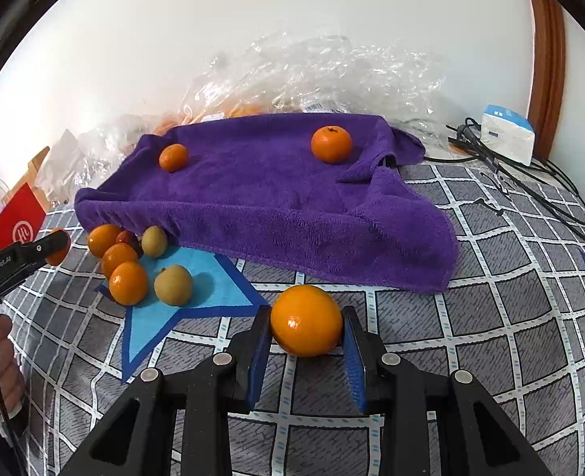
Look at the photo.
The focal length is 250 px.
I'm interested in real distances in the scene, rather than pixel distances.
**Question:** What's the length of the vector from the point at (249, 347) to the point at (400, 147)?
**Answer:** 254 mm

**Question:** What depth would a depth sensor at the camera report for the point at (400, 147)?
**Answer:** 243 mm

**Question:** Please tell me the depth of the point at (483, 194) as seen from the camera.
**Answer:** 175 mm

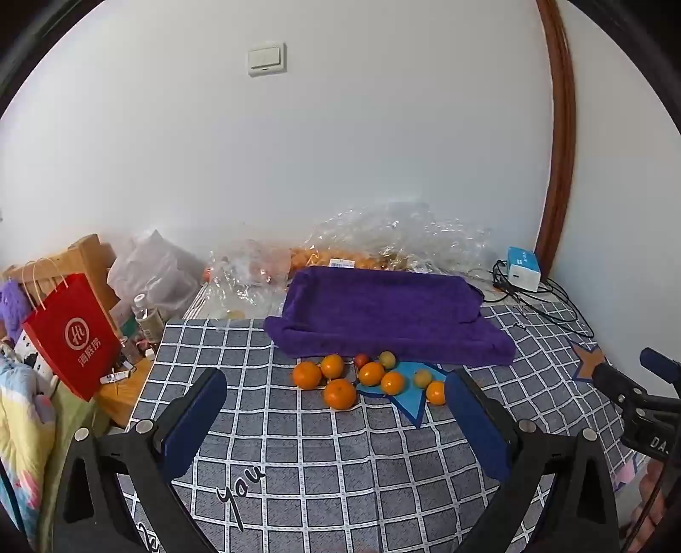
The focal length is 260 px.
**Question:** What's the length of the vector from the point at (186, 447) to the point at (118, 215)?
**Answer:** 866 mm

**Question:** What depth would a depth sensor at the camera report for the point at (186, 447)?
**Answer:** 66 mm

**Question:** Please tell me the depth of the point at (395, 102) as seen from the camera.
**Answer:** 468 mm

